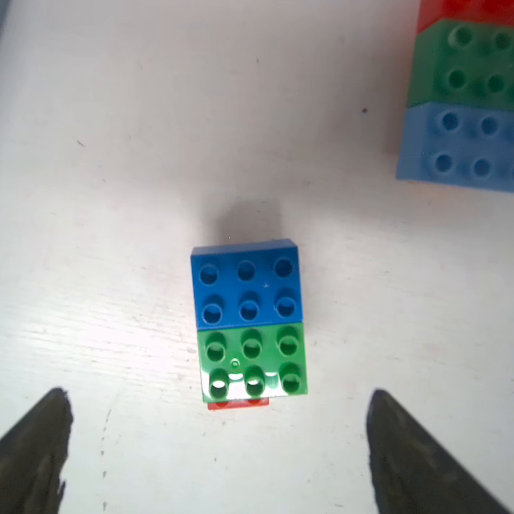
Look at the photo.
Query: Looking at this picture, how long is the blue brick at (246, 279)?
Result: 0.047 meters.
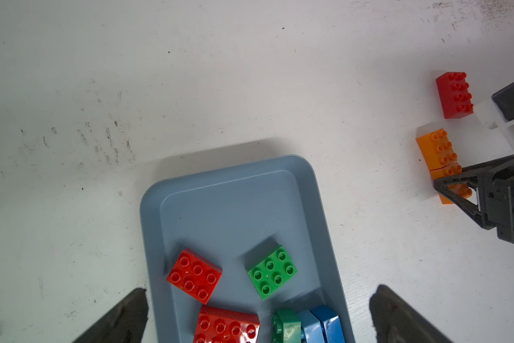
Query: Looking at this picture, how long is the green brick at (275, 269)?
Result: 0.047 meters.
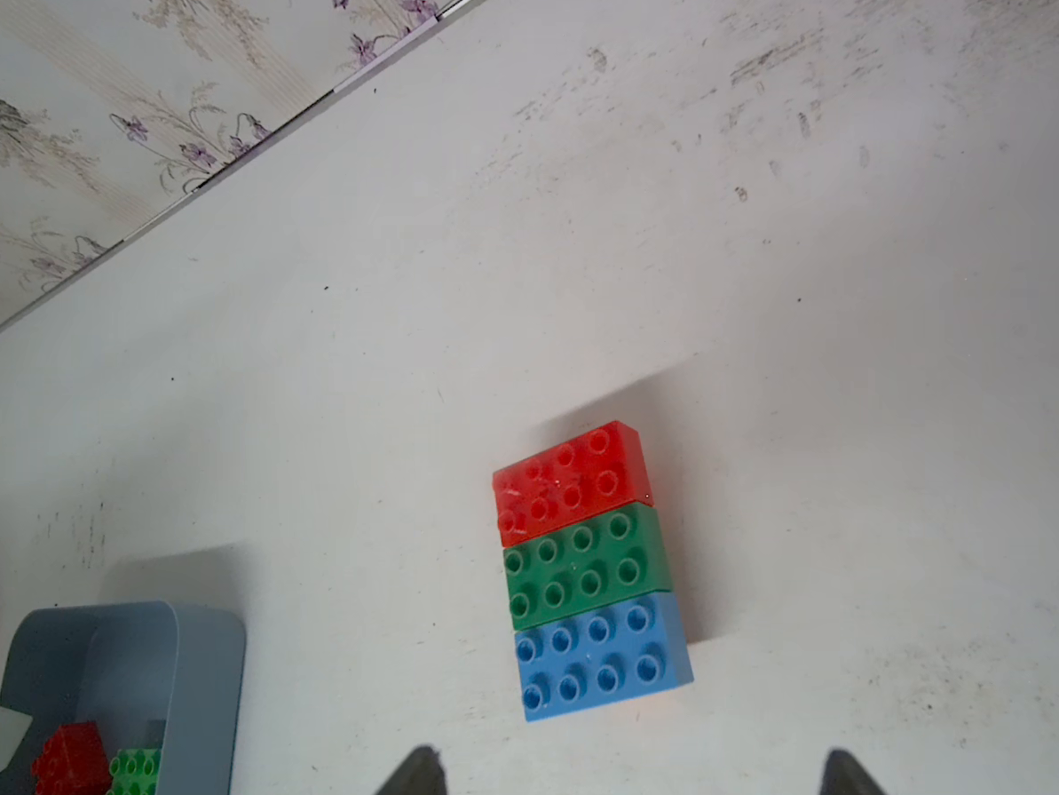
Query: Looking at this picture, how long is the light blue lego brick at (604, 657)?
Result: 0.066 meters.
